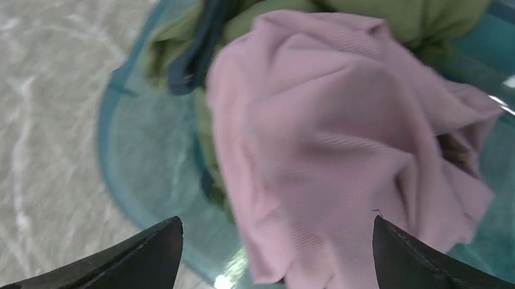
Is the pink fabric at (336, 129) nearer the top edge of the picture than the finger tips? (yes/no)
yes
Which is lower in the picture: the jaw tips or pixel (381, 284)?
pixel (381, 284)
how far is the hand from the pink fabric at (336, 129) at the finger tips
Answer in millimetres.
63 mm
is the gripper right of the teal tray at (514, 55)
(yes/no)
no
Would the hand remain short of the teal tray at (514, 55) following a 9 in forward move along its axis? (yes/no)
no
